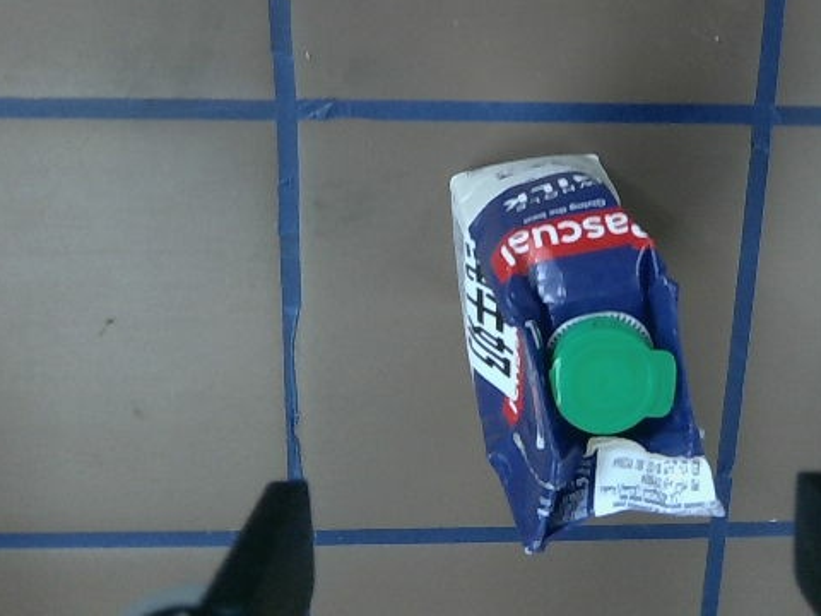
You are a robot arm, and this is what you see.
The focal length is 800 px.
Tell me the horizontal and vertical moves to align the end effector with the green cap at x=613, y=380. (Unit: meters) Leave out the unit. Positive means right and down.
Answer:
[+0.022, -0.003]
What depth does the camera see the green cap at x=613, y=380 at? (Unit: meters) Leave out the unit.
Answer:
0.219
